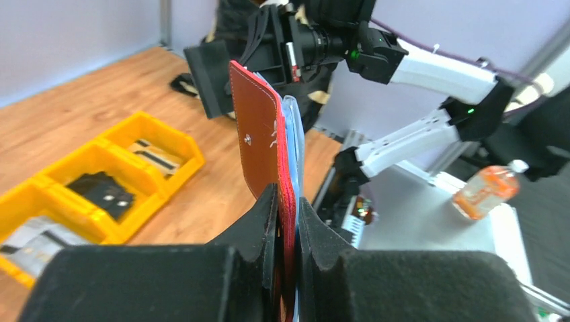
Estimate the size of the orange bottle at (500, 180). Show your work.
True size ≈ 20.5 cm
Opposite edges: (459, 210), (525, 163)
Size in the image = √((525 − 459)² + (210 − 163)²) = 81 px
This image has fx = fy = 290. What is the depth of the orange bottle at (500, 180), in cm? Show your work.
Depth = focal length × true size ÷ size in the image = 290 × 20.5 ÷ 81 = 73.4 cm
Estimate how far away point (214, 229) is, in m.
0.59
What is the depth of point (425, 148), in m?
0.57
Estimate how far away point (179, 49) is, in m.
1.02
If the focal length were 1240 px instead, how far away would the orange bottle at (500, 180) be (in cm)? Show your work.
Depth = focal length × true size ÷ size in the image = 1240 × 20.5 ÷ 81 = 313.8 cm
